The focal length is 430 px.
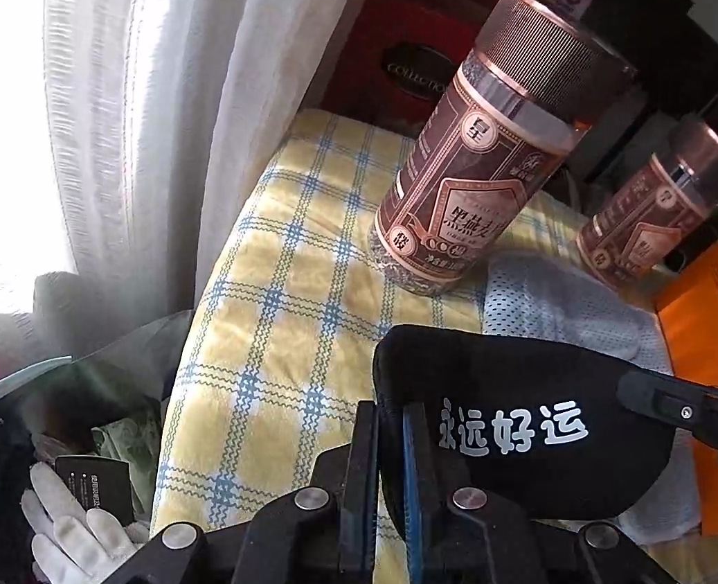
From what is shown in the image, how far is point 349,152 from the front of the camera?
296 mm

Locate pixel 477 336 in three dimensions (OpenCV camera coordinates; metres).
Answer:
(0.051, 0.019, 0.178)

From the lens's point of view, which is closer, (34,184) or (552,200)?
(34,184)

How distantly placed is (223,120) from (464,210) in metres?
0.17

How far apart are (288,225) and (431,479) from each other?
0.18m

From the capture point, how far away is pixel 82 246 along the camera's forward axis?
1.009ft

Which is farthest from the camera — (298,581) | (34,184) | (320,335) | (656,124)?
(656,124)

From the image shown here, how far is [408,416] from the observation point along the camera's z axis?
10.6 centimetres

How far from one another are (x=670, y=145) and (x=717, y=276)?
0.13 meters

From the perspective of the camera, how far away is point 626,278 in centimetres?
29.1

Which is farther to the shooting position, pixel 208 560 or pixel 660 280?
pixel 660 280

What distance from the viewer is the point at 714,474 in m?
0.21

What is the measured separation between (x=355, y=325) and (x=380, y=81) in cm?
42.2

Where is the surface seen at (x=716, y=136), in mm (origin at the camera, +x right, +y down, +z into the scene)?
(229, -105, 192)

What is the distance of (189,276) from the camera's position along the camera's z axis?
1.467 ft

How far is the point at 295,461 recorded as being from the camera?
0.16 m

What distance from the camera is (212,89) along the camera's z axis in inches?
11.22

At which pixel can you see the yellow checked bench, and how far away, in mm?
(282,345), 191 mm
